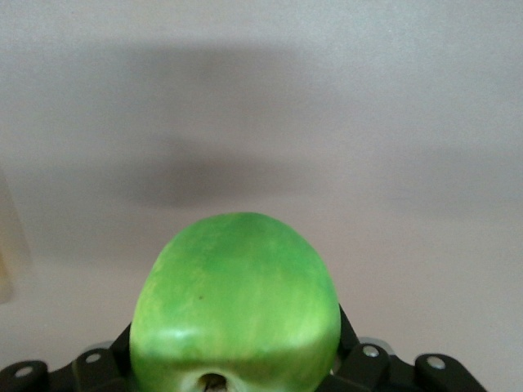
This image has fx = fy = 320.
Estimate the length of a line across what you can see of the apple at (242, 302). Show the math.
True size ≈ 7.3 cm
Edges: (137, 302), (337, 302)
Size in the image = 337 - 137 = 200 px
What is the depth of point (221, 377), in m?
0.100
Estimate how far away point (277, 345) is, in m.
0.096
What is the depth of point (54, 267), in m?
0.410
